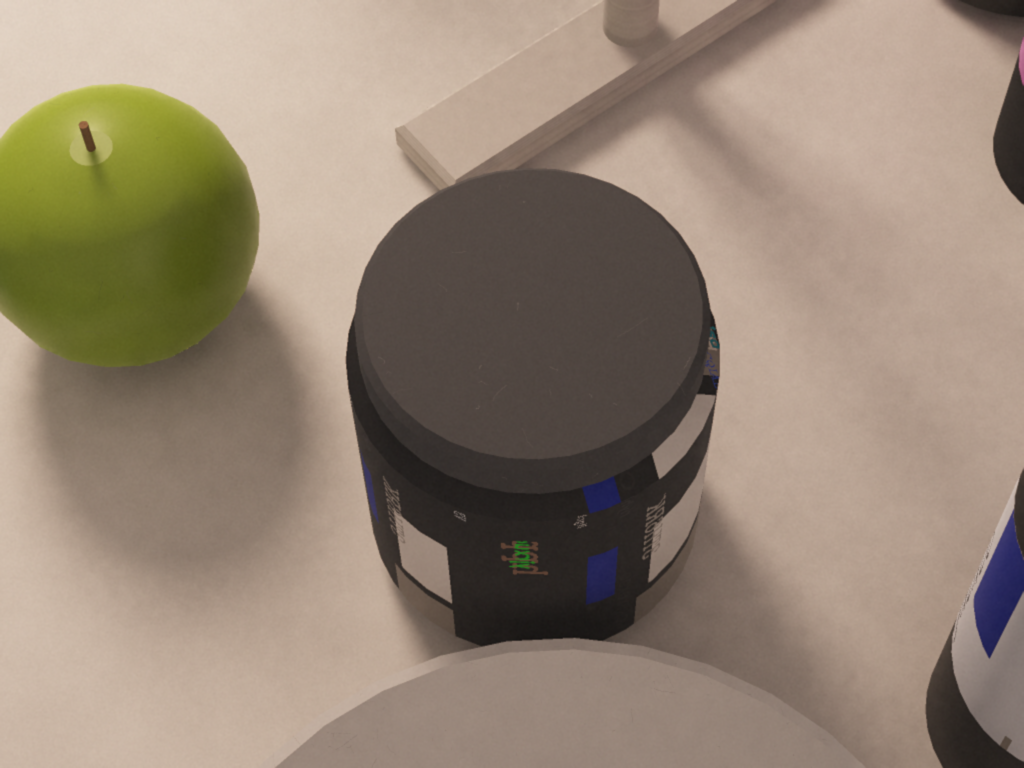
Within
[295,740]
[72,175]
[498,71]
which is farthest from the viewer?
[498,71]

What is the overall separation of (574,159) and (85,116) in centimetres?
15.5

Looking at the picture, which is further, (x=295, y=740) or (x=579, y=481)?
(x=295, y=740)

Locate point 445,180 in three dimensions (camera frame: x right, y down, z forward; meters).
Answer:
(-0.020, -0.061, 0.599)

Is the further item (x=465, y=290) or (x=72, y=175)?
(x=72, y=175)

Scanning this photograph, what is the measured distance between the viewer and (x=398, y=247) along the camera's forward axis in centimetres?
47.3

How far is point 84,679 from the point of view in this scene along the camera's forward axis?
1.747 ft

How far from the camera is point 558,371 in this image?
0.455 meters

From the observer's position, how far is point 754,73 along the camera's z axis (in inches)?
24.81

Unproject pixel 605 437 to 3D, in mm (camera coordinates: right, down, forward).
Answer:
(21, 12, 447)

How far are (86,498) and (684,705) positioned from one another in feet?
0.590

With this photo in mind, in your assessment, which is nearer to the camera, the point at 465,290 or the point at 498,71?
the point at 465,290

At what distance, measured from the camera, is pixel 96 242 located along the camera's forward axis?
0.523 meters

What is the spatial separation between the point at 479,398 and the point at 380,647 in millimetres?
111

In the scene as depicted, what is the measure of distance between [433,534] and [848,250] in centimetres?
18.2

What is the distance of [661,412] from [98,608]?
7.11 inches

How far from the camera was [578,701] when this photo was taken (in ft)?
1.640

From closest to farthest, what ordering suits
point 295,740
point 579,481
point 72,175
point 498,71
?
point 579,481
point 295,740
point 72,175
point 498,71

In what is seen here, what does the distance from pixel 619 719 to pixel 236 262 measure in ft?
0.531

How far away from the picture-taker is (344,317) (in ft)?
1.928

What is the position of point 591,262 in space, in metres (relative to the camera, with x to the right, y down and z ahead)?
(0.019, -0.028, 0.470)

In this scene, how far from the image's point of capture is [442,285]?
18.39 inches

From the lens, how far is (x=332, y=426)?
57.0cm
